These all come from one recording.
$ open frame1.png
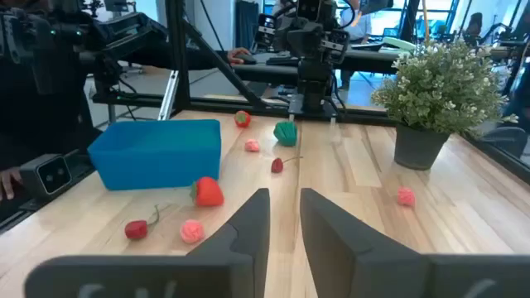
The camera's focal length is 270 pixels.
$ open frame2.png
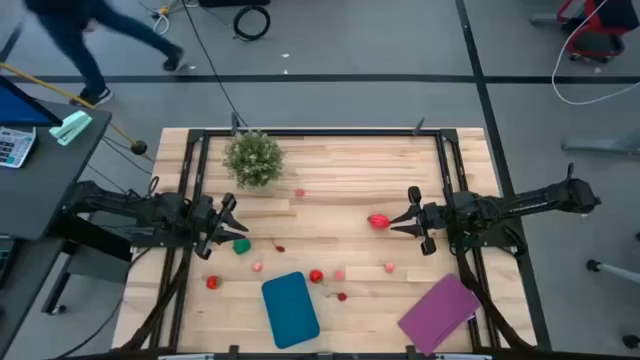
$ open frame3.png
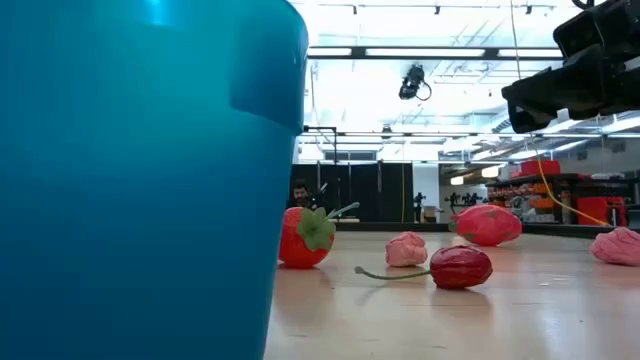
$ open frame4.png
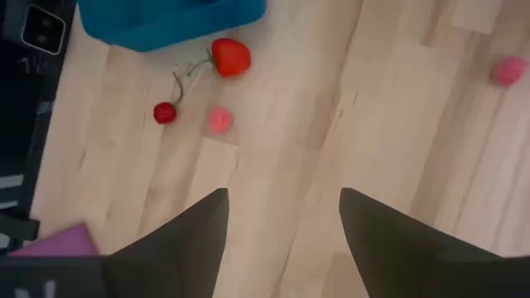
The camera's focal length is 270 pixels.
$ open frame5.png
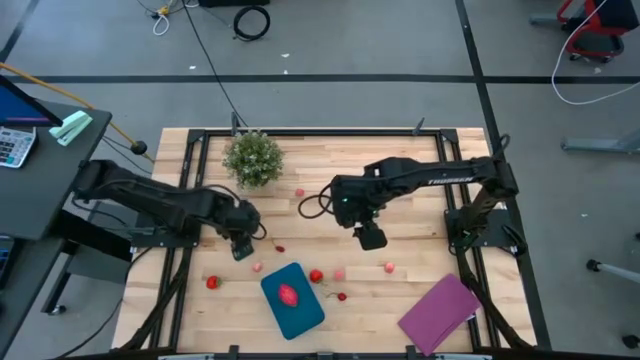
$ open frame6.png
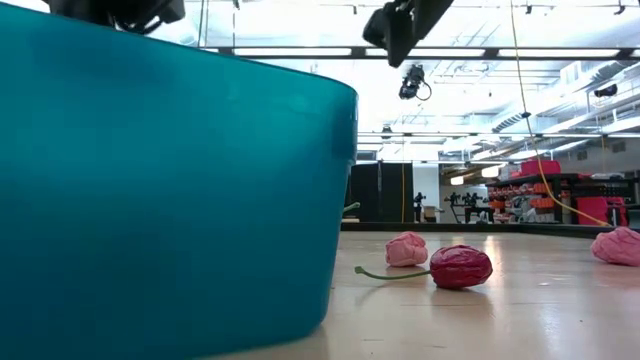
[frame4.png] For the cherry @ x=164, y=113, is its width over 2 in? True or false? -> False.
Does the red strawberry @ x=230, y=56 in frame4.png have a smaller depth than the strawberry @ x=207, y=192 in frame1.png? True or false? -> True.
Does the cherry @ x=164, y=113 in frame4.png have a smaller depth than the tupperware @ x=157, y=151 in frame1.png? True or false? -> True.
